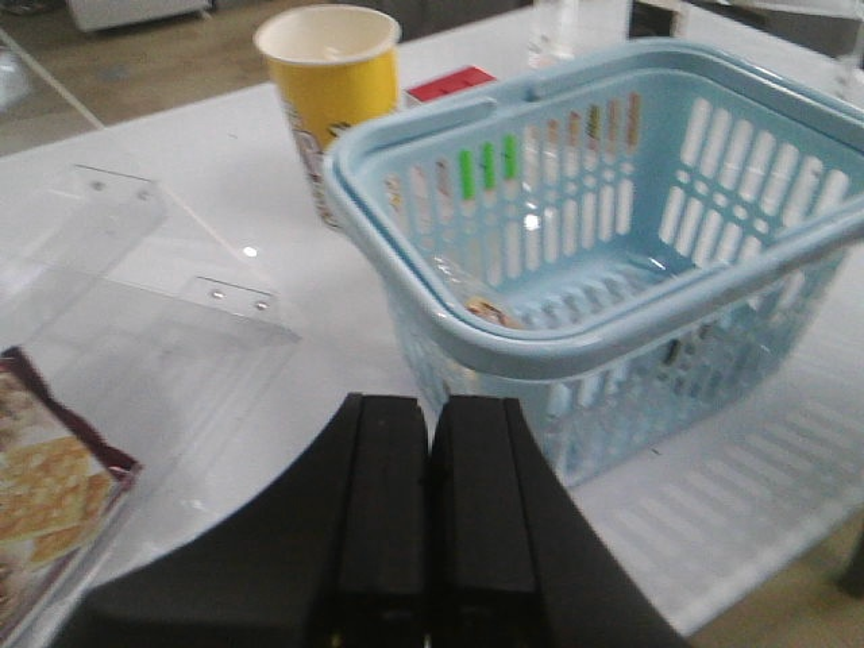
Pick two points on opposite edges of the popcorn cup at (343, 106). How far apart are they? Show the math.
True size ≈ 10.0 cm
Edge pixels: (291, 126), (397, 86)
Size in pixels = √((397 − 291)² + (126 − 86)²) = 113 px
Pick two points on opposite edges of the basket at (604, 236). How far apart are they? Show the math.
True size ≈ 26.4 cm
Edge pixels: (551, 68), (719, 407)
Size in pixels = √((719 − 551)² + (407 − 68)²) = 378 px
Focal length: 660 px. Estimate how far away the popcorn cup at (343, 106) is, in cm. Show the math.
Distance = focal length × true size ÷ size in pixels = 660 × 10.0 ÷ 113 = 58.4 cm
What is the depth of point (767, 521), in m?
0.417
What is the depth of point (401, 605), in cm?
7.1
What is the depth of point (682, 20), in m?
0.647
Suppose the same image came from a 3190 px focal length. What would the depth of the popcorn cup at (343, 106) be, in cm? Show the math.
Distance = focal length × true size ÷ size in pixels = 3190 × 10.0 ÷ 113 = 282.3 cm
